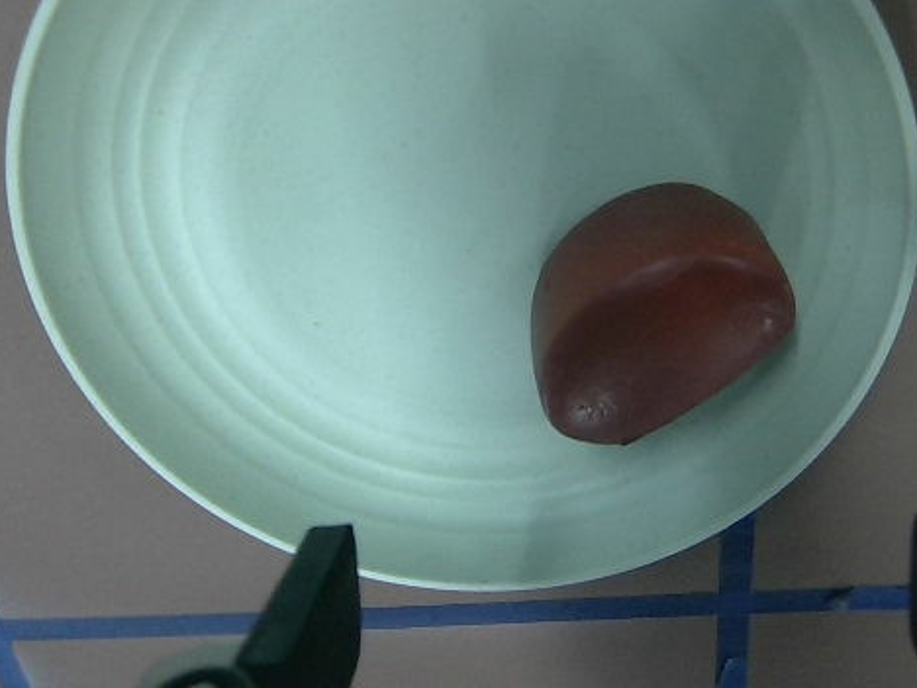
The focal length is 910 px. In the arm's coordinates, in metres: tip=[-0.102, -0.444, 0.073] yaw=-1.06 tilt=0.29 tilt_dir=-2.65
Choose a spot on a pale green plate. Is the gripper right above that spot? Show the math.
Pale green plate: at (222, 142)
Where the gripper would land: (615, 399)
Error right in the image ≈ -0.092 m
Error up in the image ≈ 0.051 m
Image right, in the arm's axes = (cos(yaw), sin(yaw)) = (cos(-1.06), sin(-1.06)) = (0.489, -0.872)
Image up, in the arm's axes = (-sin(yaw), cos(yaw)) = (0.872, 0.489)
Move = error right · image right + error up · image up = -0.092 · (0.489, -0.872) + 0.051 · (0.872, 0.489) = (-0.001, 0.105) m
New position = tip + move = (-0.102, -0.444) + (-0.001, 0.105) = (-0.103, -0.339) m
Length of the move = √((-0.001)² + 0.105²) = 0.105 m
Lined up (within 0.02 m)? 0.105 ≥ 0.02, so no
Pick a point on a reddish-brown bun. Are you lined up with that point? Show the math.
Reddish-brown bun: at (663, 314)
Where the gripper would land: (615, 399)
Error right in the image ≈ 0.010 m
Error up in the image ≈ 0.022 m
Image right, in the arm's axes = (cos(yaw), sin(yaw)) = (cos(-1.06), sin(-1.06)) = (0.489, -0.872)
Image up, in the arm's axes = (-sin(yaw), cos(yaw)) = (0.872, 0.489)
Move = error right · image right + error up · image up = 0.010 · (0.489, -0.872) + 0.022 · (0.872, 0.489) = (0.024, 0.002) m
New position = tip + move = (-0.102, -0.444) + (0.024, 0.002) = (-0.078, -0.442) m
Length of the move = √(0.024² + 0.002²) = 0.024 m
Lined up (within 0.02 m)? 0.024 ≥ 0.02, so no
